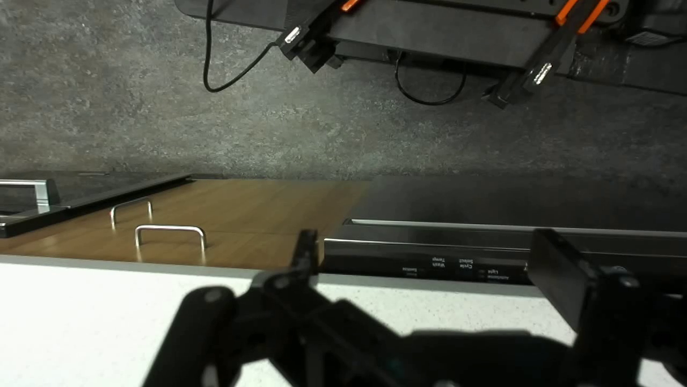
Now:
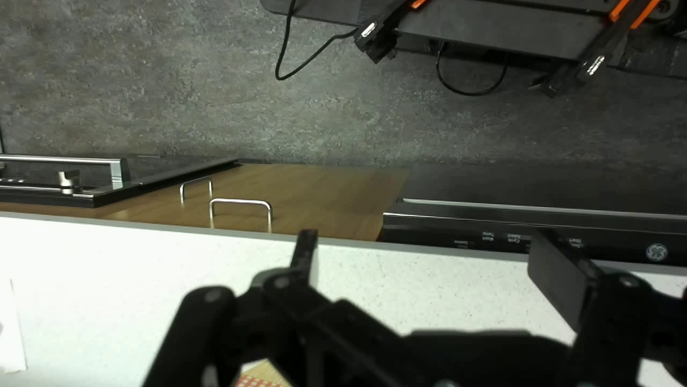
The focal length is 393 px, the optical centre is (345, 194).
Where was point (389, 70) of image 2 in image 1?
[348, 79]
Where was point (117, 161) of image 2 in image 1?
[42, 182]
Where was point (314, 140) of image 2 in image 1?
[273, 153]
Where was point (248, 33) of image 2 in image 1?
[200, 41]
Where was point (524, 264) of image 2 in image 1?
[474, 295]
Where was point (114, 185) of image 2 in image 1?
[39, 209]
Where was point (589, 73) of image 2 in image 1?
[536, 82]
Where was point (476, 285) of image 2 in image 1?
[424, 321]
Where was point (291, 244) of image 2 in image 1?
[216, 279]
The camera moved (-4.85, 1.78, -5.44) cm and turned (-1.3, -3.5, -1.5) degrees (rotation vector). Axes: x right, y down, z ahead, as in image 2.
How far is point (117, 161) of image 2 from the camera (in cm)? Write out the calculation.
Match in image 1: (42, 182)
Lens distortion: small
With the camera's turn undone = (42, 182) rotated by (1.3, 3.5, 1.5) degrees = (79, 166)
Shift in x = 79 - 117 = -38 px
Pixels from centre = 79 - 345 = -266 px
Depth = (focal length * move right - pixels from centre * move ahead) / shift = (393 * (-4.85) - (-266) * (-5.44)) / (-38) = (-1906.05 - 1447.04) / (-38) = -3353.09 / (-38) = 88.2 cm
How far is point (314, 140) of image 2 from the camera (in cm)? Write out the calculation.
Match in image 1: (273, 153)
Lens distortion: small
With the camera's turn undone = (273, 153) rotated by (1.3, 3.5, 1.5) degrees = (299, 143)
Shift in x = 299 - 314 = -15 px
Pixels from centre = 299 - 345 = -46 px
Depth = (focal length * move right - pixels from centre * move ahead) / shift = (393 * (-4.85) - (-46) * (-5.44)) / (-15) = (-1906.05 - 250.24) / (-15) = -2156.29 / (-15) = 143.8 cm
